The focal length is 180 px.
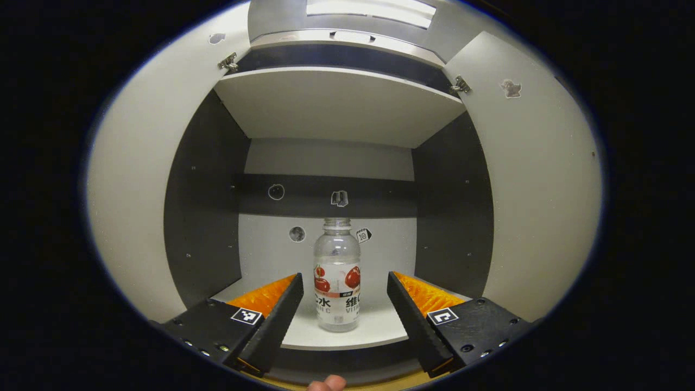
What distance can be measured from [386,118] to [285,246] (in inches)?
15.46

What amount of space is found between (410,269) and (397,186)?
0.861ft

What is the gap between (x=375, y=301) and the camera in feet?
0.994

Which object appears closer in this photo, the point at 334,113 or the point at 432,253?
the point at 334,113

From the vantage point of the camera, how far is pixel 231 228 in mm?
322

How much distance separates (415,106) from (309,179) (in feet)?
0.976

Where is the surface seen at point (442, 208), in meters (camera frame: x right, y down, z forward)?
(0.210, 0.025, 0.340)

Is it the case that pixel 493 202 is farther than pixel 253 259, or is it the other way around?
pixel 253 259

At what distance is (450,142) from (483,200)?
0.161 m

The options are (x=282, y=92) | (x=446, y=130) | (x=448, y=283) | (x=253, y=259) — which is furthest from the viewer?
(x=253, y=259)

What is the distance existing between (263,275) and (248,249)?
80 millimetres

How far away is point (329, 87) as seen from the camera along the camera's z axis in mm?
234

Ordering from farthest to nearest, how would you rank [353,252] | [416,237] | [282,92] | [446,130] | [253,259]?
[416,237] > [253,259] > [446,130] > [282,92] > [353,252]

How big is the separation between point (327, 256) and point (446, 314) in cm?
14.5

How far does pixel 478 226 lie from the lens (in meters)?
0.230

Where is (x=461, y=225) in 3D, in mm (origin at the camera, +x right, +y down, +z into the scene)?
(218, 59, 274)

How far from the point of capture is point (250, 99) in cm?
23.7

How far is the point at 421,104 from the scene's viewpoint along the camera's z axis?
0.864 feet

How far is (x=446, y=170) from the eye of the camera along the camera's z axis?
325 mm

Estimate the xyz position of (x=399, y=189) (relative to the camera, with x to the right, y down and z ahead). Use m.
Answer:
(0.139, -0.027, 0.439)

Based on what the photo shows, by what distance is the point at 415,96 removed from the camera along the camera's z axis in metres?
0.244

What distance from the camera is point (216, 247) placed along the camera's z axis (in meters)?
0.252

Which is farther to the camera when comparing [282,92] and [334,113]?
[334,113]
